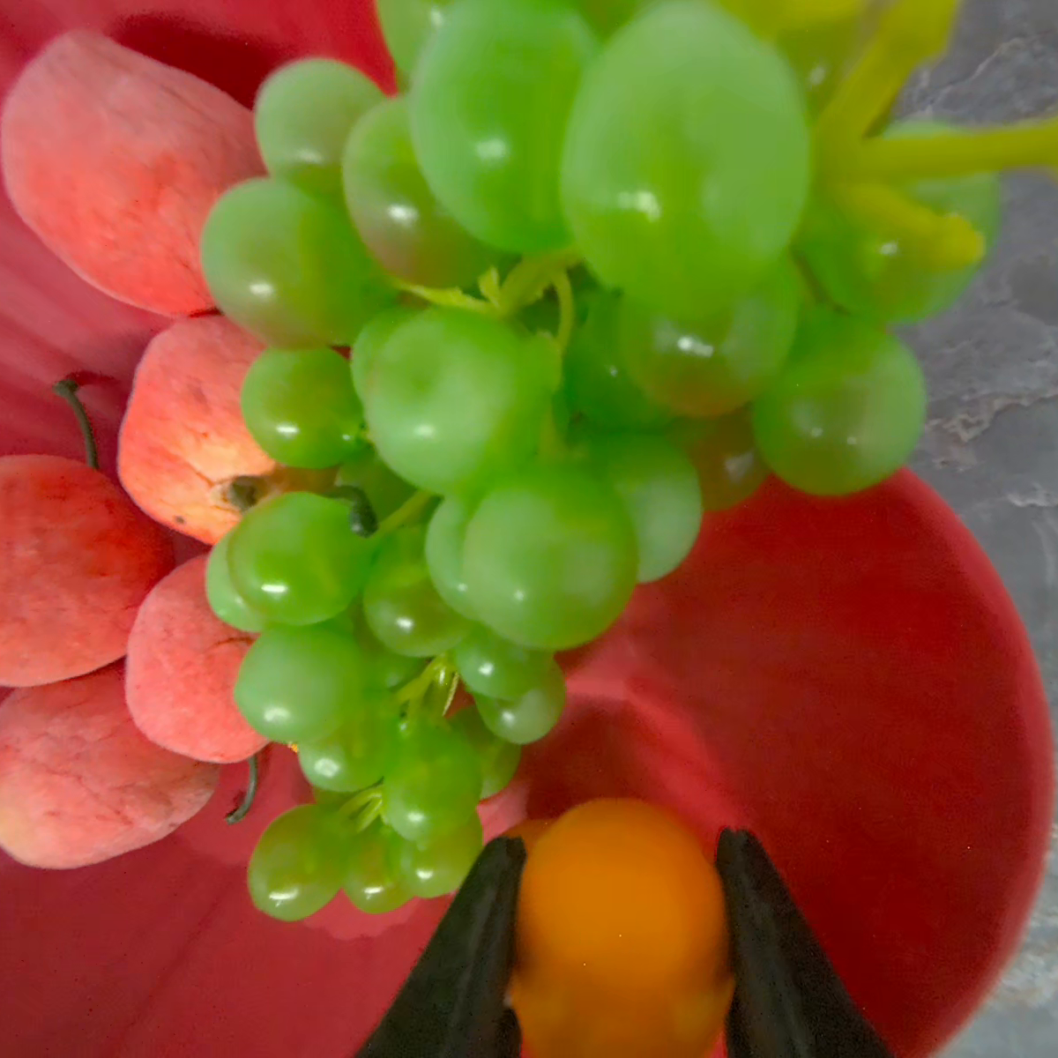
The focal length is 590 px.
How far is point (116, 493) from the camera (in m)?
0.121
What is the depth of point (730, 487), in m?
0.085
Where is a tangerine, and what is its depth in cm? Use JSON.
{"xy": [619, 924], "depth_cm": 7.4}
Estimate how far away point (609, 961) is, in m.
0.072
